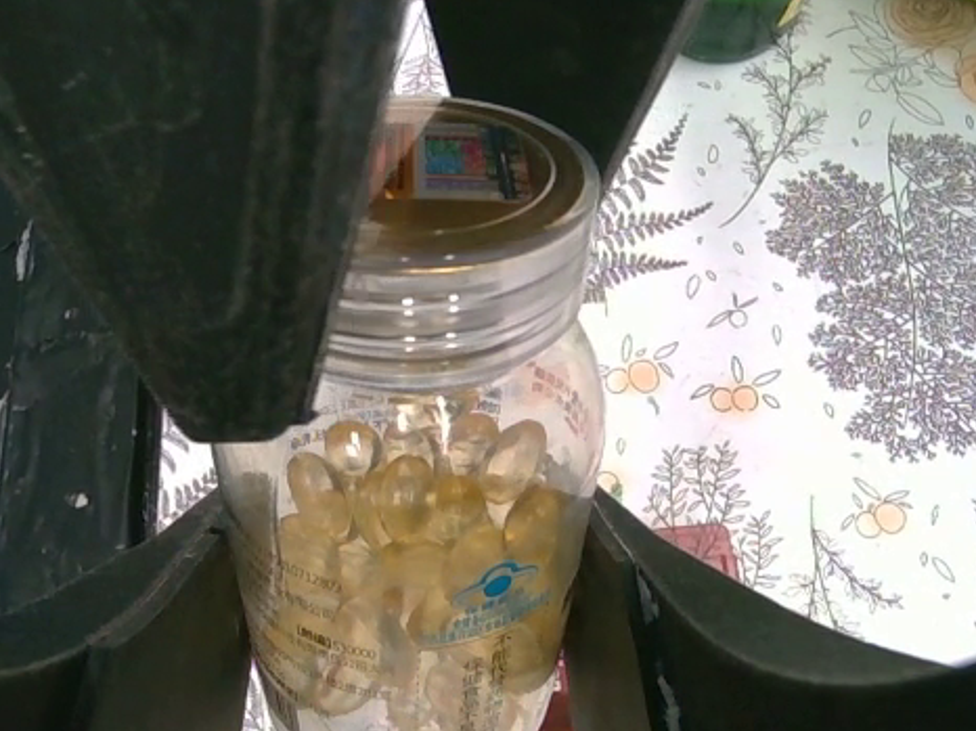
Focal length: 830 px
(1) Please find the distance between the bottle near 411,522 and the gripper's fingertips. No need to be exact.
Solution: 6 cm
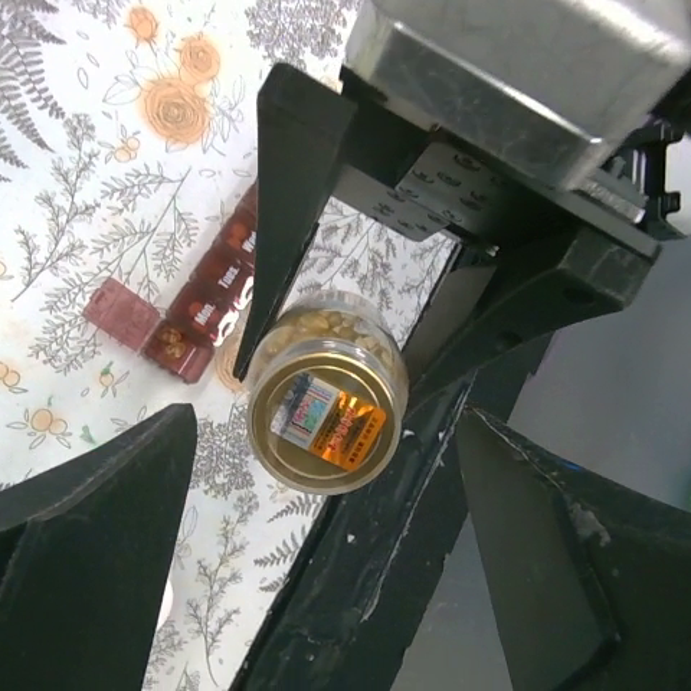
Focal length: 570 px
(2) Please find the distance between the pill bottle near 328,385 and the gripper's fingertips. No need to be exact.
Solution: 1 cm
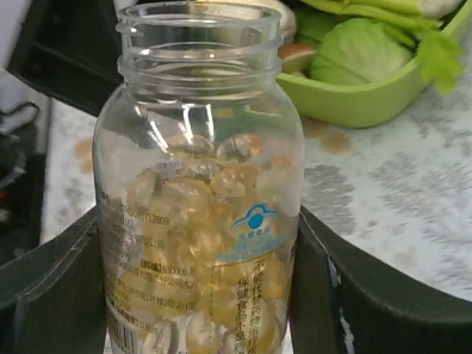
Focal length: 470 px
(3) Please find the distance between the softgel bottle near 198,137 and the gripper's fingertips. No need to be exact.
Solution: 6 cm
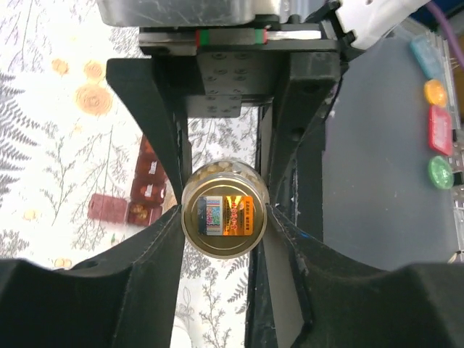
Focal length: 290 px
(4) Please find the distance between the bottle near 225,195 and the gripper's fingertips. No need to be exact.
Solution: 2 cm
